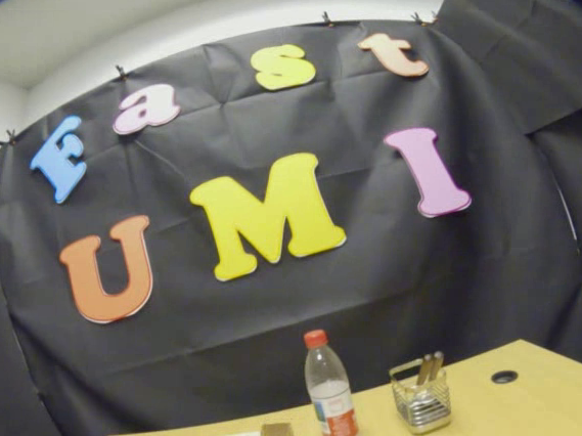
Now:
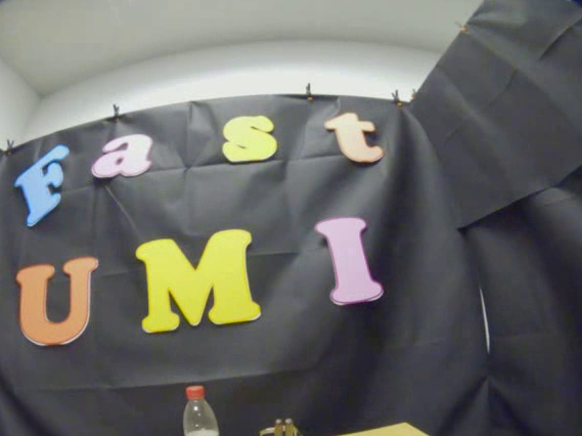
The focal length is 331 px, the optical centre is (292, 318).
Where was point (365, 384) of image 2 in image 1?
[469, 304]
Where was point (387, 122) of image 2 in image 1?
[419, 40]
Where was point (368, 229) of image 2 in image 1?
[439, 138]
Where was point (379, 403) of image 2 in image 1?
[485, 321]
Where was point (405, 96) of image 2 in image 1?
[427, 17]
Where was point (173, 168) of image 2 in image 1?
[206, 107]
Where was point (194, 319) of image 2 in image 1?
[273, 256]
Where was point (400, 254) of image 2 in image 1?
[475, 162]
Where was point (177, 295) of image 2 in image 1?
[248, 233]
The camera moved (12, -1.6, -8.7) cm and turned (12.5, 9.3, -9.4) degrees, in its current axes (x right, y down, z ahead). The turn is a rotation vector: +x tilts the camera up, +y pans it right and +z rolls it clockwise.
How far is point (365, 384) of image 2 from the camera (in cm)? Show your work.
In image 1: (469, 304)
Lens distortion: too large to triangulate
Depth ≈ 97.3 cm
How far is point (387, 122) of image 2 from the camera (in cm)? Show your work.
In image 1: (419, 40)
Lens distortion: too large to triangulate
Depth ≈ 104.5 cm
